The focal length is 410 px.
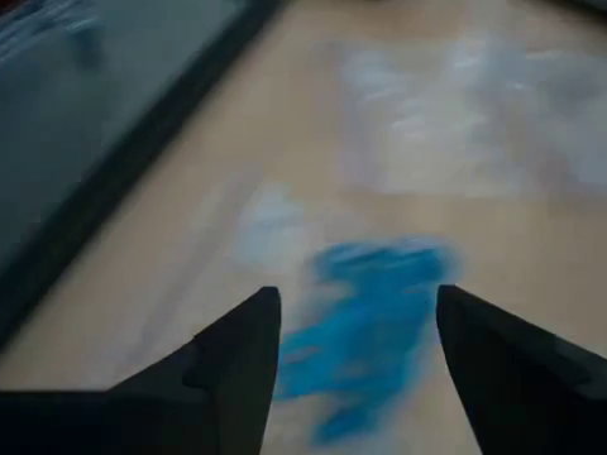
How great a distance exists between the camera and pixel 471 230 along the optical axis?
0.934 ft

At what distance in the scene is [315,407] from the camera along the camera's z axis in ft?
0.689

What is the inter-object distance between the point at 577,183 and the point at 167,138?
324 mm

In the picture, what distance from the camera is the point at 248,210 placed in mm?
264

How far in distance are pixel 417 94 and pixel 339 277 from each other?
0.191 m

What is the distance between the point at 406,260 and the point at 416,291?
0.021m

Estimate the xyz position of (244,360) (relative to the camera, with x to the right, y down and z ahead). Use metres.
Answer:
(-0.010, 0.024, 0.074)

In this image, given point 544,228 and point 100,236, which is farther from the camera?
point 544,228

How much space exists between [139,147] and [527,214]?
0.919ft

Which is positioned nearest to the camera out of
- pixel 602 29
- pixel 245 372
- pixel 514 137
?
pixel 245 372

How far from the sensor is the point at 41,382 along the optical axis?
197 mm

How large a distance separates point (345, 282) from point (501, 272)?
0.111 m

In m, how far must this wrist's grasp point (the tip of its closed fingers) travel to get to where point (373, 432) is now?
0.133

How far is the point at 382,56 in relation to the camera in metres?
0.365

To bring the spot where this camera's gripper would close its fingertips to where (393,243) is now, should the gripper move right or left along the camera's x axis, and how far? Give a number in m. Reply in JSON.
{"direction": "right", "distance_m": 0.044}

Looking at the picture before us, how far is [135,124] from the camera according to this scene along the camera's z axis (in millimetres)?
270

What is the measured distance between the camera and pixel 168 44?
0.318 metres

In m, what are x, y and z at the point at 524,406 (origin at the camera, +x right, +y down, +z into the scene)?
(0.037, 0.030, 0.067)

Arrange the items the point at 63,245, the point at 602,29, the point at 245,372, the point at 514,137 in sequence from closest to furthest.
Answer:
the point at 245,372 → the point at 63,245 → the point at 514,137 → the point at 602,29

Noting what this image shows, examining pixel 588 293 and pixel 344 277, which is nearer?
pixel 344 277

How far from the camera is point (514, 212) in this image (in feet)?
0.983

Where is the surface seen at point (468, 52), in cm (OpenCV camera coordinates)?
(16.2, -17.2, 39.2)

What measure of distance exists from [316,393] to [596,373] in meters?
0.172

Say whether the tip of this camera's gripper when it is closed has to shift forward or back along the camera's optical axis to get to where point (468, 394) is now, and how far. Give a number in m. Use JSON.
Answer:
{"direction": "back", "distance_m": 0.023}

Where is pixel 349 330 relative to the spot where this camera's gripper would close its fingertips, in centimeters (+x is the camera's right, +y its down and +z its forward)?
(1.0, 3.9, 12.5)

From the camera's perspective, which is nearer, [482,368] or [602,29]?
[482,368]

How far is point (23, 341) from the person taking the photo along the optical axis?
204 millimetres
